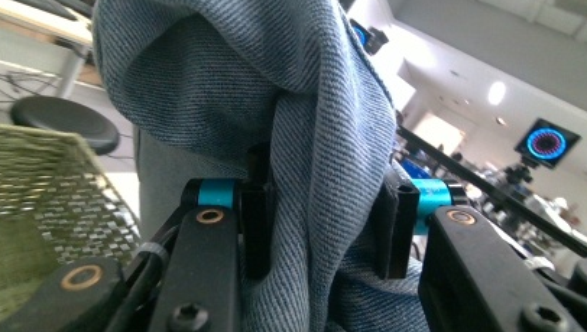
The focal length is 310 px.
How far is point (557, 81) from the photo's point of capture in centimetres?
420.5

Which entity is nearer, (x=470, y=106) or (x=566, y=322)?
(x=566, y=322)

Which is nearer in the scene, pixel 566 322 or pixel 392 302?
pixel 566 322

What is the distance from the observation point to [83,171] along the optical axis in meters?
0.326

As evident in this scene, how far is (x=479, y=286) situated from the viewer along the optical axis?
0.183ft

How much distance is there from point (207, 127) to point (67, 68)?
1.957 metres

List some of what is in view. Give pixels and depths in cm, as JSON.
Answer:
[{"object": "cloth", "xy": [301, 121], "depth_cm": 8.1}, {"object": "black stool", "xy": [65, 121], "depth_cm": 100.7}, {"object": "basket", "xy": [33, 201], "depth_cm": 34.6}]

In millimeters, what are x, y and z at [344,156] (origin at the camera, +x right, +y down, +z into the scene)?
(12, -2, 73)

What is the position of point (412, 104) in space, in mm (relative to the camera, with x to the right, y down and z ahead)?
(1944, -1003, 5131)

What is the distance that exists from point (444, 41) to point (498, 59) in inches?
30.85

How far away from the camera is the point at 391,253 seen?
0.083m

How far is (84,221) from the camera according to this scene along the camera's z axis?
0.322m

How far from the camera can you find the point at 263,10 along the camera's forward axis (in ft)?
0.251

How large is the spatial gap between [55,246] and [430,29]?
5.519 meters

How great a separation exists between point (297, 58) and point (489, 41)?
5545 millimetres

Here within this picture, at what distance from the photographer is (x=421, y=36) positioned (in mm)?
4970

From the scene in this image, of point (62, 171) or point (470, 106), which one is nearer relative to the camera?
point (62, 171)

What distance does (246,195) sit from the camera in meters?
0.081
